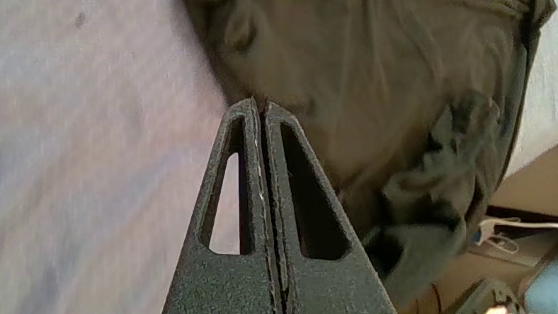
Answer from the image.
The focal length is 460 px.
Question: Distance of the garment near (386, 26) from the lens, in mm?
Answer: 363

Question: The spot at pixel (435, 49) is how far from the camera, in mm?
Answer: 391

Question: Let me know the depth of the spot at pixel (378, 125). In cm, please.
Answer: 35.6

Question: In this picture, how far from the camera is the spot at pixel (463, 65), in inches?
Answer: 16.5

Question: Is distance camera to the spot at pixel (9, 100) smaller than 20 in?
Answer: Yes

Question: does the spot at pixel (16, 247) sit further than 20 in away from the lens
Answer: No

